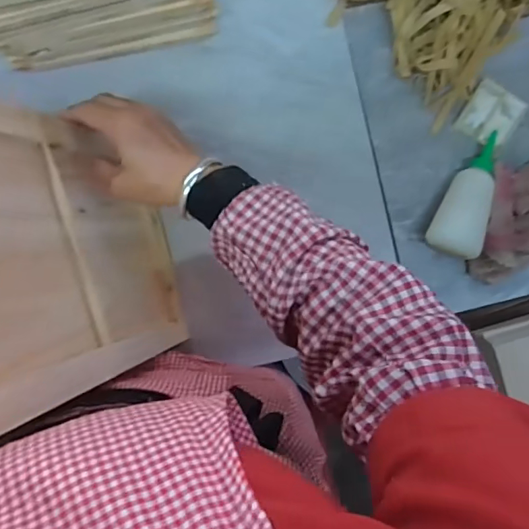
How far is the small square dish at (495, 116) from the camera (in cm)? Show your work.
Edge pixels: (508, 91), (476, 141)
Physical size: about 7.4 cm
Size in the image = sqrt((508 - 476)^2 + (141 - 91)^2) = 59 px
Focal length: about 470 px
Distance = focal length * physical size / size in the image = 470 * 7.4 / 59 = 58.9 cm
